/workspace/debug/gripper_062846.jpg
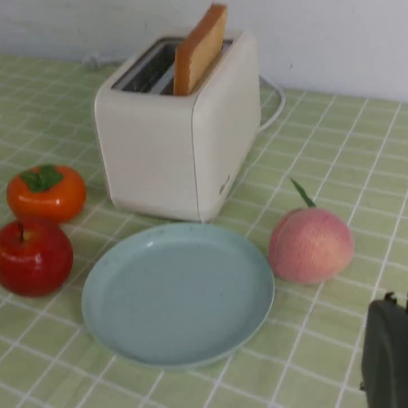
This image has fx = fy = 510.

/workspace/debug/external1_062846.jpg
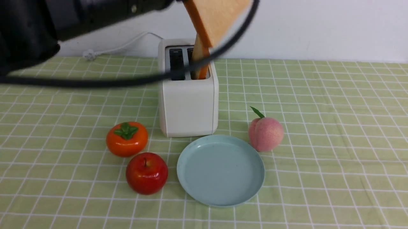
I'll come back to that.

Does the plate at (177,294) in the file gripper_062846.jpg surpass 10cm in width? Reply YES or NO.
YES.
